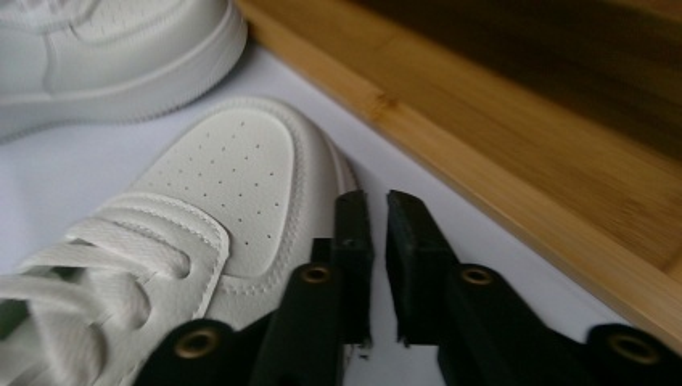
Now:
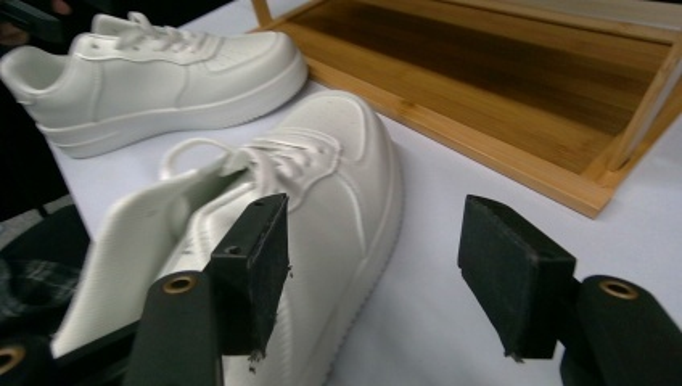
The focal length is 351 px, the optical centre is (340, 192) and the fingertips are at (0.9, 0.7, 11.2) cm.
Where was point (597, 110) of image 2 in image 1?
out of view
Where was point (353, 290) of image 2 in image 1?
out of view
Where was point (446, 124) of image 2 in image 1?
[443, 145]
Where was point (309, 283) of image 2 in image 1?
out of view
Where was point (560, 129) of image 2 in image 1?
[632, 167]
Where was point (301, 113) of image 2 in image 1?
[189, 146]
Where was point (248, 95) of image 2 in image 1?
[154, 78]
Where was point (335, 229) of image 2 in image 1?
out of view
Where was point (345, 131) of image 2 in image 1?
[252, 197]
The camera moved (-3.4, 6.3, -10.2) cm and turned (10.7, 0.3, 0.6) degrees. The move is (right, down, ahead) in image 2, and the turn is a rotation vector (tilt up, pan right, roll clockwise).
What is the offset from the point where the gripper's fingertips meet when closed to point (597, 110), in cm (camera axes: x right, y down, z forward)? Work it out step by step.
Same point in image 1: out of view, so can't triangulate
Depth ≈ 26.3 cm
Right of the camera ≈ 19.5 cm
Down from the camera ≈ -6.3 cm
Offset = (right, down, depth) - fingertips = (19.5, -6.3, 26.3) - (0.9, 0.7, 11.2) = (18.6, -7.0, 15.1) cm
Would the fingertips close on that exact spot? no
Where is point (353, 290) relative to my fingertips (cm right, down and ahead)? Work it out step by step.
Same point in image 1: out of view, so can't triangulate
Depth ≈ 18.6 cm
Right of the camera = (x - centre x) · depth / focal length = (353 - 340) · 18.6 / 351 = 0.7 cm
Down from the camera = (y - centre y) · depth / focal length = (290 - 192) · 18.6 / 351 = 5.2 cm
Offset = (right, down, depth) - fingertips = (0.7, 5.2, 18.6) - (0.9, 0.7, 11.2) = (-0.2, 4.5, 7.4) cm
Would the fingertips close on that exact spot? no
